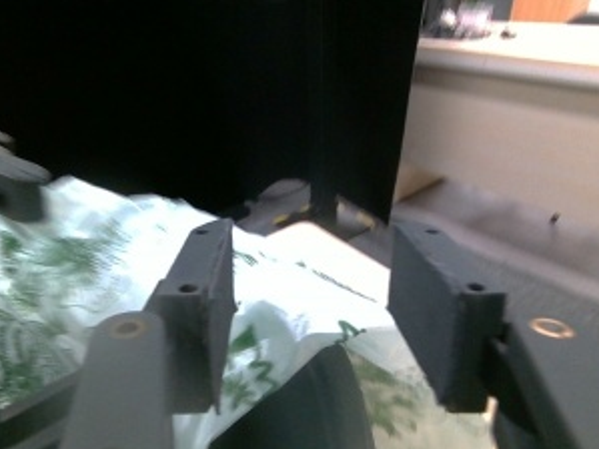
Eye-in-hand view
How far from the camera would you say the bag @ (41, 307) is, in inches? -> about 7.3 in
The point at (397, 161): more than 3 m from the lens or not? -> no
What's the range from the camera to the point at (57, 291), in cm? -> about 18.7 cm
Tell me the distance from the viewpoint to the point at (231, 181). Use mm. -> about 1741 mm
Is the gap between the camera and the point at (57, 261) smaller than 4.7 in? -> no
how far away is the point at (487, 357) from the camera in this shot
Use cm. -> about 7.5 cm
